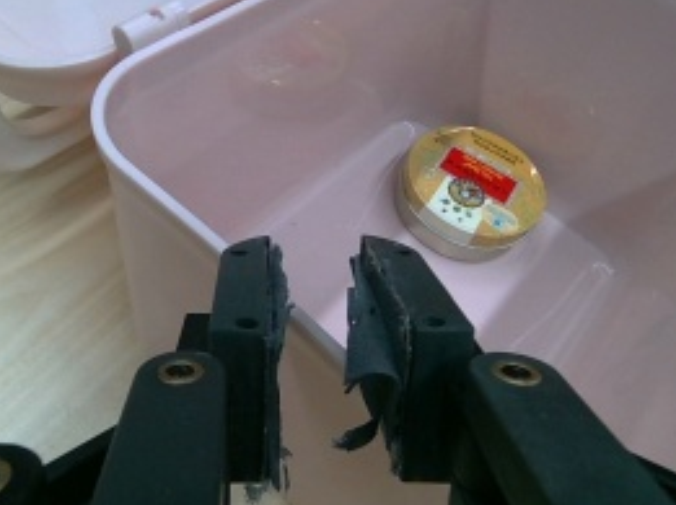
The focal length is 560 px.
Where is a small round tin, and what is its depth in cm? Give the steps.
Position in the image: (472, 195)
Endpoints: (417, 141), (516, 240)
Span in the image = sqrt((516 - 417)^2 + (240 - 141)^2) = 140 px
True span ≈ 6.8 cm
Distance from the camera = focal length * true span / span in the image = 560 * 6.8 / 140 = 27.2 cm
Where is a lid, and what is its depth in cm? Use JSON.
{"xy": [29, 6], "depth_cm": 20.2}
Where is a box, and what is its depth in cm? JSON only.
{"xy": [584, 50], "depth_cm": 24.1}
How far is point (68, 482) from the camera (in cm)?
6.6
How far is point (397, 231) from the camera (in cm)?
28.0
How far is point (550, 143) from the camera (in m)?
0.277
